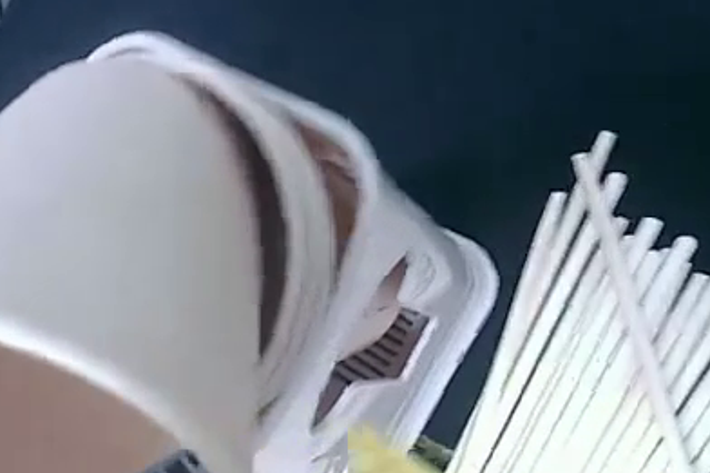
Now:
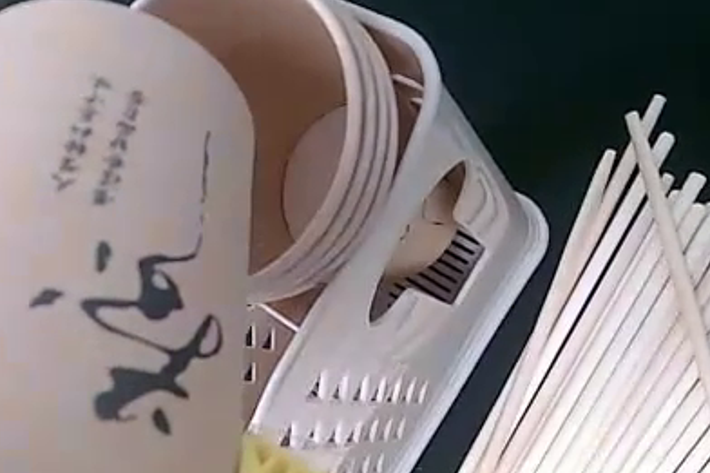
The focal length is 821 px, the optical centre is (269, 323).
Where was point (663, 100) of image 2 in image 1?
[614, 137]
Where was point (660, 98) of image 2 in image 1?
[609, 135]
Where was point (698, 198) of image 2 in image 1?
[654, 245]
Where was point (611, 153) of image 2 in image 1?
[558, 195]
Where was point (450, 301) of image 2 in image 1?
[395, 376]
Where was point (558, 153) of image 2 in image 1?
[504, 194]
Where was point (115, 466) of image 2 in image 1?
out of view
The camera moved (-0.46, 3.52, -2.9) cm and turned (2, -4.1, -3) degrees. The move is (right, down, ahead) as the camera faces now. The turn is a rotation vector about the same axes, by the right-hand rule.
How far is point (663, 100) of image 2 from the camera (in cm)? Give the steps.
In image 1: (614, 137)
Lens distortion: small
Corrected for the turn = (614, 137) rotated by (-2, 4.1, 3) degrees = (692, 181)
Disparity in y = 181 - 100 = 81 px
Pixels from centre = 181 - 323 = -142 px
Depth = (focal length * move down - pixels from centre * move ahead) / disparity = (821 * 3.52 - (-142) * (-2.9)) / 81 = (2889.92 - 411.8) / 81 = 2478.12 / 81 = 30.6 cm
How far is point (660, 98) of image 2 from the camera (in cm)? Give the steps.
In image 1: (609, 135)
Lens distortion: small
Corrected for the turn = (609, 135) rotated by (-2, 4.1, 3) degrees = (686, 179)
Disparity in y = 179 - 98 = 81 px
Pixels from centre = 179 - 323 = -144 px
Depth = (focal length * move down - pixels from centre * move ahead) / disparity = (821 * 3.52 - (-144) * (-2.9)) / 81 = (2889.92 - 417.6) / 81 = 2472.32 / 81 = 30.5 cm
